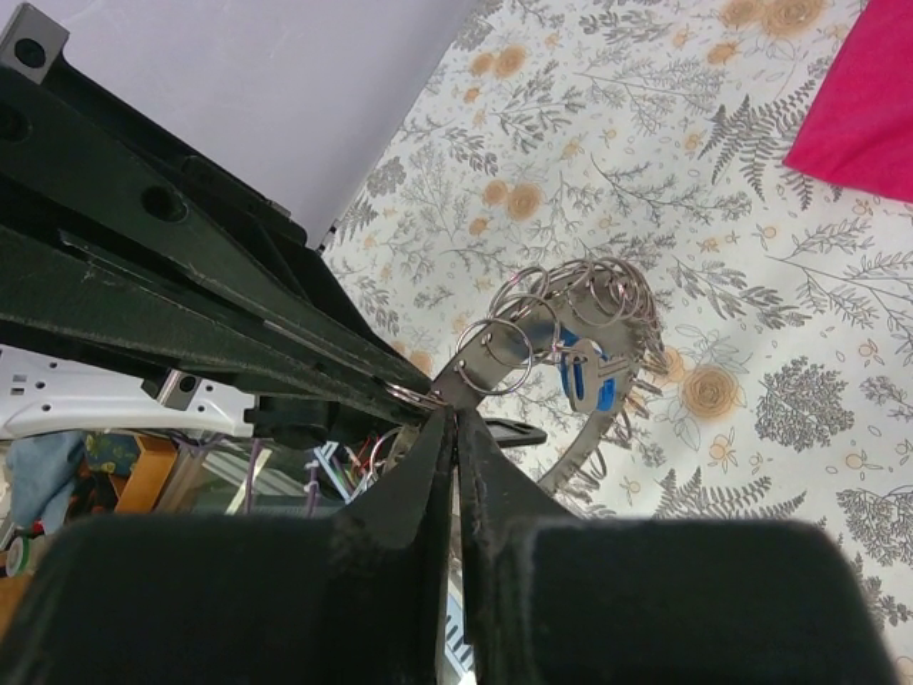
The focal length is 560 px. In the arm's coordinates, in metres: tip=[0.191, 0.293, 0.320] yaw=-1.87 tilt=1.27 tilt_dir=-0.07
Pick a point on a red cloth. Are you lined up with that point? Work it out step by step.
Red cloth: at (853, 141)
Spot straight below the gripper: (733, 487)
Error right in the image ≈ 0.113 m
Error up in the image ≈ 0.218 m
Image right, in the arm's axes = (cos(yaw), sin(yaw)) = (cos(-1.87), sin(-1.87)) = (-0.295, -0.956)
Image up, in the arm's axes = (-sin(yaw), cos(yaw)) = (0.956, -0.295)
Move = error right × image right + error up × image up = 0.113 × (-0.295, -0.956) + 0.218 × (0.956, -0.295) = (0.175, -0.172) m
Goal = tip + move = (0.191, 0.293) + (0.175, -0.172) = (0.366, 0.121) m
Length of the move = √(0.175² + (-0.172)²) = 0.245 m
Lined up (within 0.02 m)? 0.245 ≥ 0.02, so no
